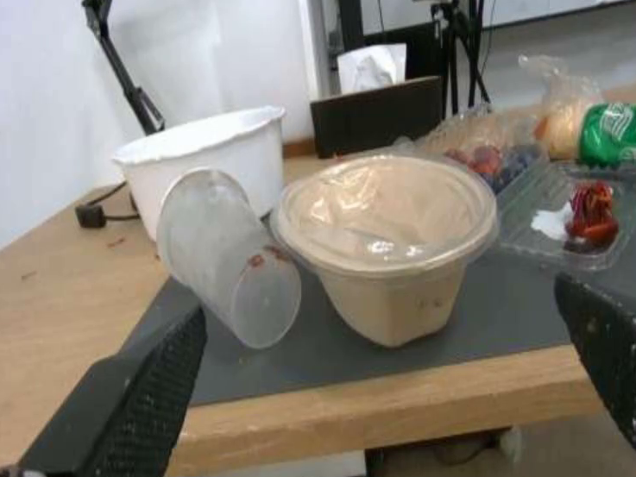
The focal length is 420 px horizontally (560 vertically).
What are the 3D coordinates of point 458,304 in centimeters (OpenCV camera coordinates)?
(11.4, 4.1, 33.2)

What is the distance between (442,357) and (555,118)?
378 millimetres

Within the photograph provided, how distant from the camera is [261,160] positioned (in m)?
0.546

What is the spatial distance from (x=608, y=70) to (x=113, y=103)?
2858mm

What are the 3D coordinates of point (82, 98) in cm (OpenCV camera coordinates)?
(-46.7, -20.7, 86.6)

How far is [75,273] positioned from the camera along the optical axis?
1.792 ft

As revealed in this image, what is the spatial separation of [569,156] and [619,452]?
3.038 feet

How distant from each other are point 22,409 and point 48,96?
0.683 meters

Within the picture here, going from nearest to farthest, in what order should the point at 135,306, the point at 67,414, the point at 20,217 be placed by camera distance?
the point at 67,414 < the point at 135,306 < the point at 20,217

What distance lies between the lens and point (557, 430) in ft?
3.885

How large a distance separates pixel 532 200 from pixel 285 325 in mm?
284

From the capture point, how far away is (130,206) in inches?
29.49

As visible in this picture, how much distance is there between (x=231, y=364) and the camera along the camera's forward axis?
328 millimetres

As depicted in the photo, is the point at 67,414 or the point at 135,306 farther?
the point at 135,306

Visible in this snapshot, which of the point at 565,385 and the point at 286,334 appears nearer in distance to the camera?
the point at 565,385

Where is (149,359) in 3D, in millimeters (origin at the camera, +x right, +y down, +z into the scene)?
(-37, 20, 93)

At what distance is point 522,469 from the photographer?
111.4 centimetres

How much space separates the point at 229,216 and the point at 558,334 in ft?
0.849

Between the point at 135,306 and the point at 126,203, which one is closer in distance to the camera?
the point at 135,306

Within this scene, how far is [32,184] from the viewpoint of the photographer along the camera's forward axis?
0.922m

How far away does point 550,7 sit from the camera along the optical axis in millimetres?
2359

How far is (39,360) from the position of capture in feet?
1.283

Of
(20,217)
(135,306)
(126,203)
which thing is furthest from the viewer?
(20,217)
